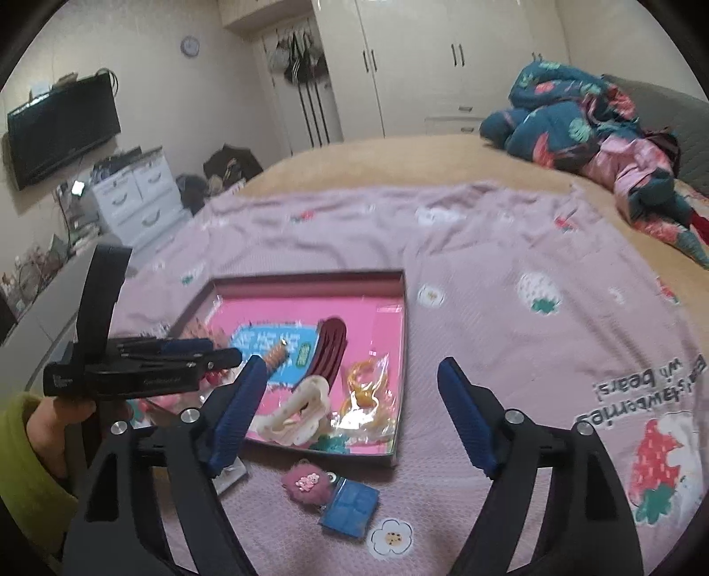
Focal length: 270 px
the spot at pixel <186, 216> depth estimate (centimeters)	142
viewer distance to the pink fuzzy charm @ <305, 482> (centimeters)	16
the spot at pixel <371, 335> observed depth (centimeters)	31
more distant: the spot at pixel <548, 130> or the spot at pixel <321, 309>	spot at pixel <548, 130>
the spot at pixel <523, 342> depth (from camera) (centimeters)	24
